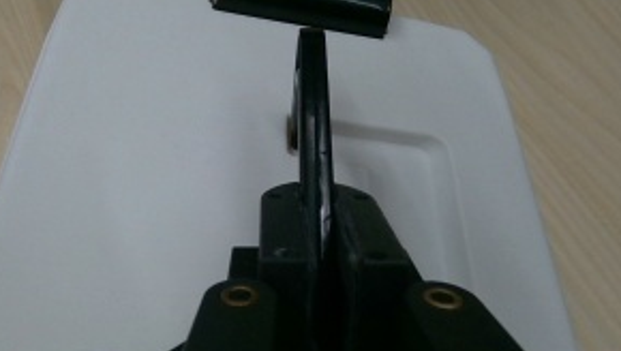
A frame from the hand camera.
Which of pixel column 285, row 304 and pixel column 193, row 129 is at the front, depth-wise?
Pixel column 285, row 304.
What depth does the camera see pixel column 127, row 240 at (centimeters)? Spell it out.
Twelve centimetres.
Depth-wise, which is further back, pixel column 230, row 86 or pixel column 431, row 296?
Pixel column 230, row 86.
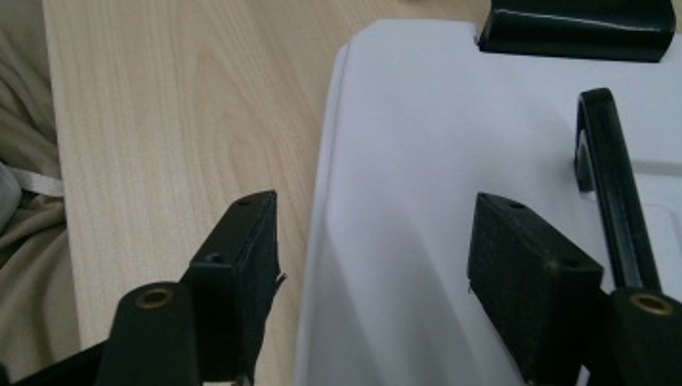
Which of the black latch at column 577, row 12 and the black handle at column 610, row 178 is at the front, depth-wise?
The black handle.
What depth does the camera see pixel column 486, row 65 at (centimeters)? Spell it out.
Sixteen centimetres.
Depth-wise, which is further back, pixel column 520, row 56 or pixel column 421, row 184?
Pixel column 520, row 56.
